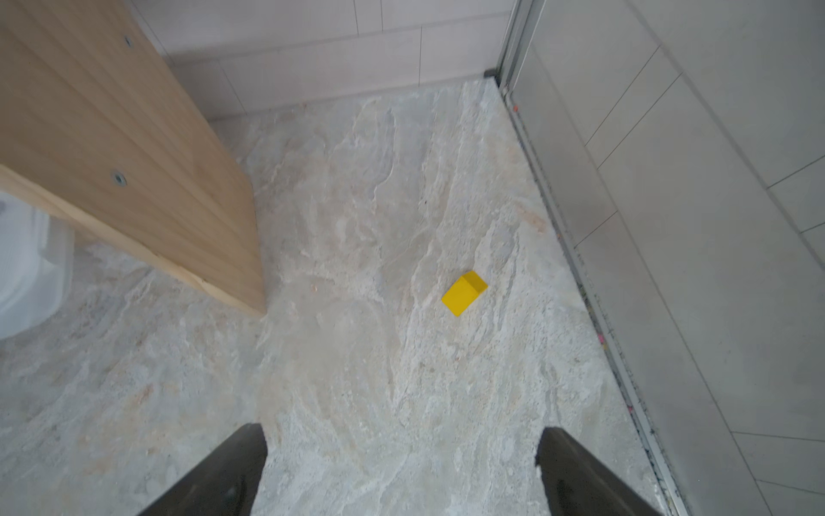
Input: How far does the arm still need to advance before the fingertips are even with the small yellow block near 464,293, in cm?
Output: 24.8
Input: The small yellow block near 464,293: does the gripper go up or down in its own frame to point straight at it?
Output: down
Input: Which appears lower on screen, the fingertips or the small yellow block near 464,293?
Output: the fingertips
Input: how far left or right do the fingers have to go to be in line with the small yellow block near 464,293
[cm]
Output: right 7.8
